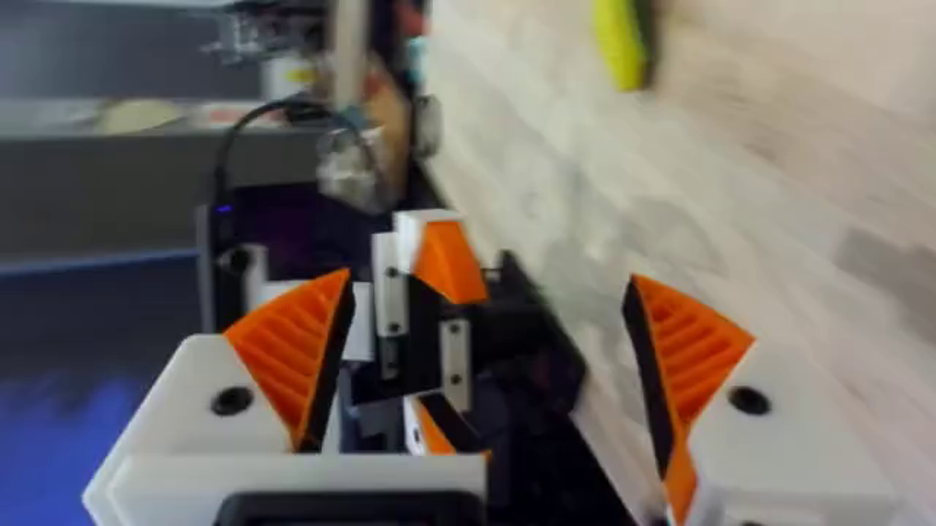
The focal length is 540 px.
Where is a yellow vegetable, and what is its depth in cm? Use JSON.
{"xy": [622, 41], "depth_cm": 36.6}
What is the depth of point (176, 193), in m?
3.234
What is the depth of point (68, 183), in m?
2.982
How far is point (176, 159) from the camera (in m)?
3.181
